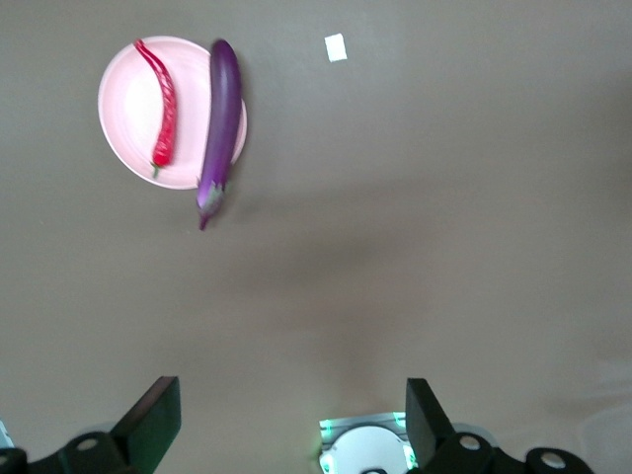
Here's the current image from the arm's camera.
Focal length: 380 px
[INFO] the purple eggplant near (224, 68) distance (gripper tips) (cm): 43.2
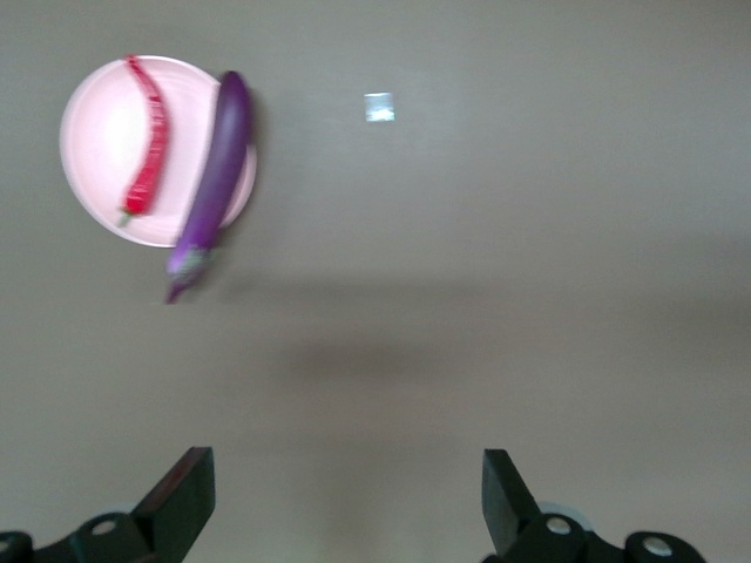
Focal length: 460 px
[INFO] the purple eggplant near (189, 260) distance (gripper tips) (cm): 37.8
